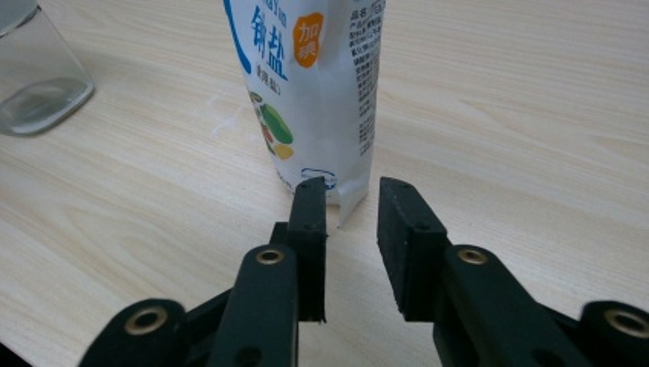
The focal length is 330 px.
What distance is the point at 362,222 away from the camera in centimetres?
18.8

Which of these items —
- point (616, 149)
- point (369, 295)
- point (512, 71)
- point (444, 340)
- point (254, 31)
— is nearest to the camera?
point (444, 340)

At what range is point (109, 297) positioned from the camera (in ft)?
0.548

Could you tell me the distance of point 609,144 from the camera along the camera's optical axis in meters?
0.216

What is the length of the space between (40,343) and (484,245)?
0.223 metres

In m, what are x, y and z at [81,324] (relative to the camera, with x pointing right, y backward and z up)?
(-0.117, -0.159, -0.069)

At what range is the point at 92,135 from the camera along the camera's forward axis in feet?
0.792

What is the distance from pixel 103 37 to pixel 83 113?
0.121 metres

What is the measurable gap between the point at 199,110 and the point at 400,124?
150mm

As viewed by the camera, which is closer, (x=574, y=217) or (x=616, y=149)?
(x=574, y=217)

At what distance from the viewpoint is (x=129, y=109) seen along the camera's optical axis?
0.844 feet

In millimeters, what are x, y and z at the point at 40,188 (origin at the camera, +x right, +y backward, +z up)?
(-182, -212, -4)

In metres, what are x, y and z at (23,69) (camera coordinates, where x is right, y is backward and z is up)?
(-0.200, -0.221, 0.076)

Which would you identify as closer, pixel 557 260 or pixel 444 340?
pixel 444 340

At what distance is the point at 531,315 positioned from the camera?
54mm

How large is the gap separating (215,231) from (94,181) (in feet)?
0.314

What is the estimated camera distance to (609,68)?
0.869 feet

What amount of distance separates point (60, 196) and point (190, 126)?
9.2cm

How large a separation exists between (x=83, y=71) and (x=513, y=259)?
330mm

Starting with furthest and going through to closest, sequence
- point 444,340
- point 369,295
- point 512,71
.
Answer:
point 512,71 > point 369,295 > point 444,340

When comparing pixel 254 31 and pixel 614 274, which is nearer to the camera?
pixel 254 31

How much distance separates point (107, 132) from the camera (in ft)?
0.795

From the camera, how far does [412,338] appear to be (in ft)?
0.493
